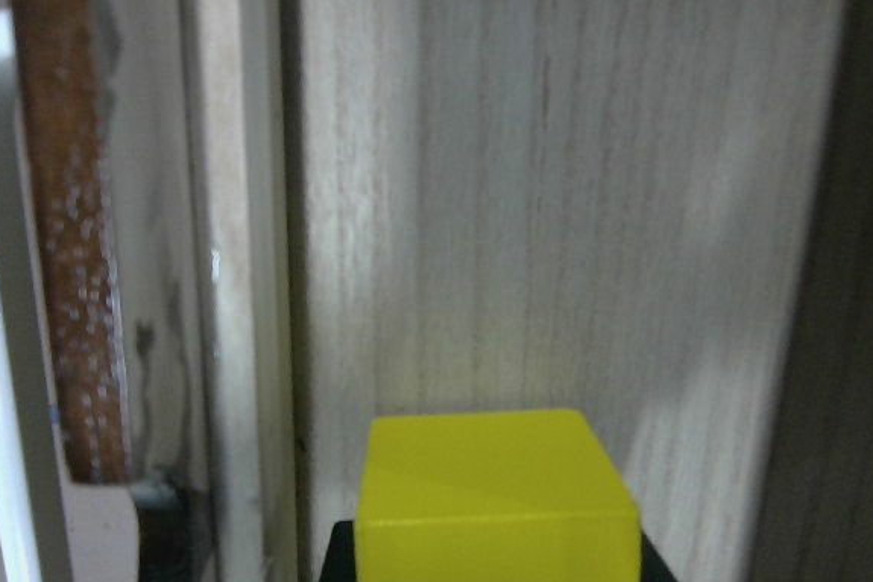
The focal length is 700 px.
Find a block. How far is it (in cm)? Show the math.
Location: (497, 528)
Edge pixels: (356, 539), (639, 539)
Size in pixels = 639 - 356 = 283 px
Real size ≈ 4.9 cm
Distance from the camera = focal length · real size / size in pixels = 700 · 4.9 / 283 = 12.1 cm
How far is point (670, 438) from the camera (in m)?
0.175
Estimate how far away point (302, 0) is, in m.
0.144
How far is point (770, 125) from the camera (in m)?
0.157
